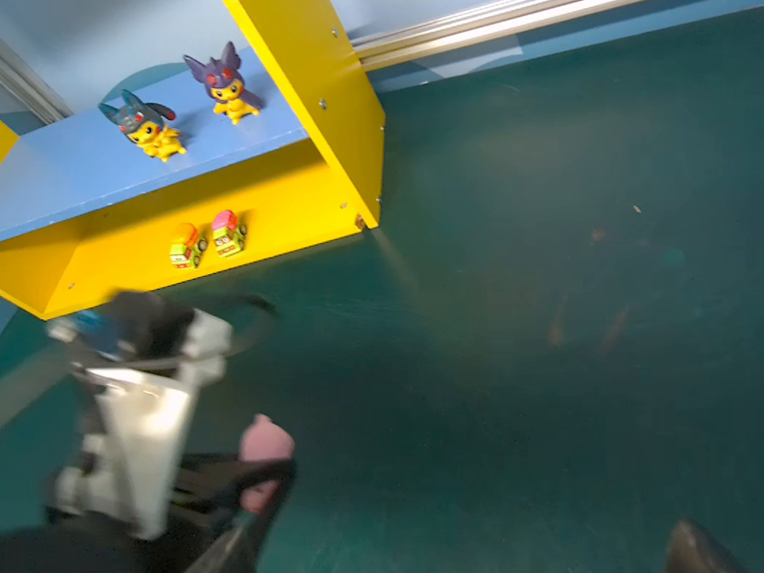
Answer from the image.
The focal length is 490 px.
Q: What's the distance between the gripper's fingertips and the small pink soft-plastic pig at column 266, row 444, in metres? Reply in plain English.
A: The gap between the jaw tips and the small pink soft-plastic pig at column 266, row 444 is about 0.21 metres.
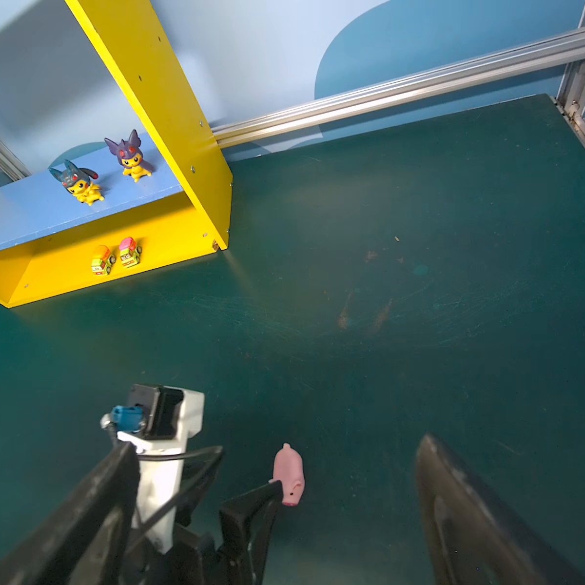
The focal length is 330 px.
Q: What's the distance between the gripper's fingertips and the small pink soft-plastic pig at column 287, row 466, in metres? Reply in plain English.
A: The gap between the jaw tips and the small pink soft-plastic pig at column 287, row 466 is about 0.28 metres.
